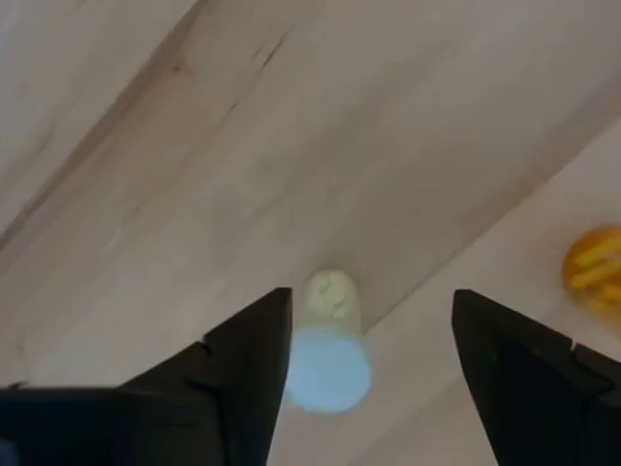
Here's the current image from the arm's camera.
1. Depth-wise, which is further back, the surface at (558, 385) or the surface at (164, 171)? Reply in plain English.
Out of the surface at (558, 385) and the surface at (164, 171), the one further from the camera is the surface at (164, 171).
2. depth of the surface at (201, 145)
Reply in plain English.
The distance from the camera to the surface at (201, 145) is 18 cm.
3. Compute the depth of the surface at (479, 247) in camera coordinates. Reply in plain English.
The surface at (479, 247) appears at a camera distance of 18 cm.
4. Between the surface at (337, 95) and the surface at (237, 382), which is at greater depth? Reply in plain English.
Between the surface at (337, 95) and the surface at (237, 382), the object deeper in the scene is the surface at (337, 95).
